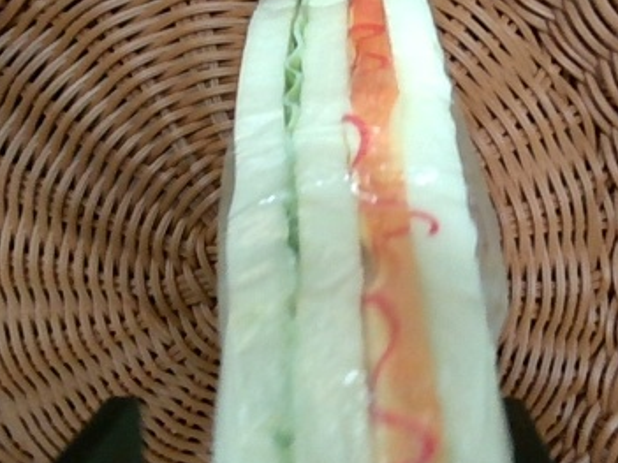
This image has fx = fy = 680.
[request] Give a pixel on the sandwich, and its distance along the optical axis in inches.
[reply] <349, 296>, 5 inches
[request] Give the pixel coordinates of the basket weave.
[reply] <14, 120>
